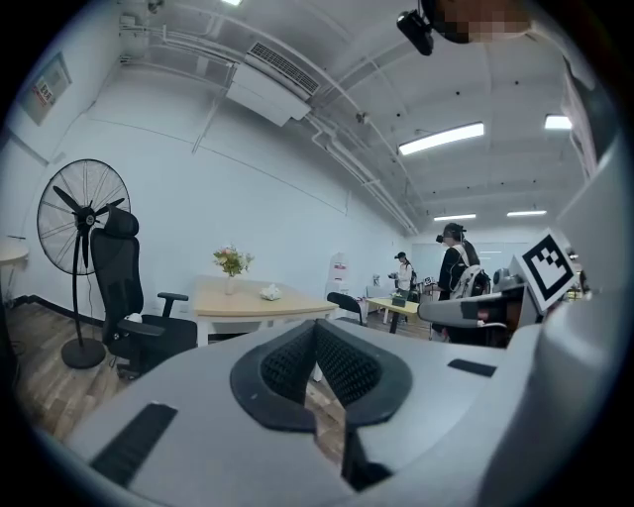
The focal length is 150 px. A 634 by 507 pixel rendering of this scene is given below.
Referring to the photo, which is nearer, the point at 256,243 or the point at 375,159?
the point at 256,243

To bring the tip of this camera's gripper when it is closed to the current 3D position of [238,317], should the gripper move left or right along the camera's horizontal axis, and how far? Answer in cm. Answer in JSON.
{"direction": "left", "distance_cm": 39.0}

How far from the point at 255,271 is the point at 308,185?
1.48 metres

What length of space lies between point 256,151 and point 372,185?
2137 mm

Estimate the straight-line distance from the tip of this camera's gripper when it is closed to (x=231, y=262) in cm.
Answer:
94.3

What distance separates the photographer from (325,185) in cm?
241.9

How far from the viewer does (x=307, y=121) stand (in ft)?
6.28

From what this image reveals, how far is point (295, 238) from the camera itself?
2.03m

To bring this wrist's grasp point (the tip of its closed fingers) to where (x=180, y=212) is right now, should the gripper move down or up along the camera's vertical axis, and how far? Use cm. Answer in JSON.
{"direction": "up", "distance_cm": 41.9}

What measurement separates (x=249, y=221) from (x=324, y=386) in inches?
72.10

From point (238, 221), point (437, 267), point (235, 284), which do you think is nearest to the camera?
point (235, 284)

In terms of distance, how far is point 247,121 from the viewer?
1499mm

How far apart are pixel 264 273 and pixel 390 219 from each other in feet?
13.18

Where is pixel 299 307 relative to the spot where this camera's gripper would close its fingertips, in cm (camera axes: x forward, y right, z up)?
(81.4, -11.3, -32.1)

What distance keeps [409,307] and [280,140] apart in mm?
2709

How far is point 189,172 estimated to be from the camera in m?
1.15

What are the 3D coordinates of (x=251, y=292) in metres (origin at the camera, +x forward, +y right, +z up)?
(1.078, -0.502, -0.333)

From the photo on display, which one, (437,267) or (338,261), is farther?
(437,267)

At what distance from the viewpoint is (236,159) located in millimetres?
1474

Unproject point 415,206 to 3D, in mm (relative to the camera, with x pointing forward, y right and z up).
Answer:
(4387, 3358, 1465)

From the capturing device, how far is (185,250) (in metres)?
1.19

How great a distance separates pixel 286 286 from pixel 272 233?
2.234ft

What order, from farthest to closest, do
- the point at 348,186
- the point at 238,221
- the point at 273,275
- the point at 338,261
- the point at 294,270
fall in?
the point at 348,186
the point at 338,261
the point at 294,270
the point at 273,275
the point at 238,221

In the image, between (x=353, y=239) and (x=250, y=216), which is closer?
(x=250, y=216)

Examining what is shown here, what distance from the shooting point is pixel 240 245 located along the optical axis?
1.55 metres

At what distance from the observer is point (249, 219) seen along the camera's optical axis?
161.9 centimetres

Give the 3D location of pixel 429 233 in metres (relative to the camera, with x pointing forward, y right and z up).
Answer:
(4.586, 4.069, 0.596)
